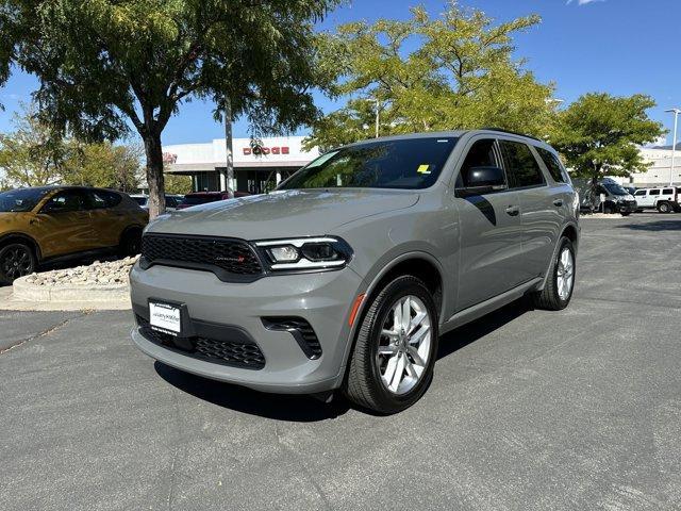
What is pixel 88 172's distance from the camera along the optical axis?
42.5 m

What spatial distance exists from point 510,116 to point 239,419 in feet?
58.5

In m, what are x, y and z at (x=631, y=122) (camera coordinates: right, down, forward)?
(16.14, -7.35, 29.19)

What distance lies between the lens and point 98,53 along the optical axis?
253 inches

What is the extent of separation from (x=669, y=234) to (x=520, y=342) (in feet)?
43.0

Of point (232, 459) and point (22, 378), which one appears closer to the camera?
point (232, 459)

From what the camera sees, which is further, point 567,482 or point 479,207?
point 479,207

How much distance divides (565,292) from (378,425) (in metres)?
3.56

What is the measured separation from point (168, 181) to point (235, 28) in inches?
2517

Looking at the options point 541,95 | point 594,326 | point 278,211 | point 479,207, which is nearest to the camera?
point 278,211

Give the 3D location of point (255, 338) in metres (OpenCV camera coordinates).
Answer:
(-0.44, 0.43, 2.74)

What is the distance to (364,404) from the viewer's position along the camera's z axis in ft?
10.0

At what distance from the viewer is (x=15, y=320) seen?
5996 mm

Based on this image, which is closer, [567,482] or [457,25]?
[567,482]

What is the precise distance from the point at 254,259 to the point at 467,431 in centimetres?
156

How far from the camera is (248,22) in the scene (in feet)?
21.0

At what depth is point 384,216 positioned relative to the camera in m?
3.08

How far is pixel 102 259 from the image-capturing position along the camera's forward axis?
9.84 meters

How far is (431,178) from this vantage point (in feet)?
12.2

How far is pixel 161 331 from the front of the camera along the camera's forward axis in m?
3.14

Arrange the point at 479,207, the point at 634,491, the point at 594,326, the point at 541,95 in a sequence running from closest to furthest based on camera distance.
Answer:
the point at 634,491 < the point at 479,207 < the point at 594,326 < the point at 541,95

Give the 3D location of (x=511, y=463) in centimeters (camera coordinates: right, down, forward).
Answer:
(87, 106, 267)

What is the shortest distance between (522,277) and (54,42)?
5.80 m
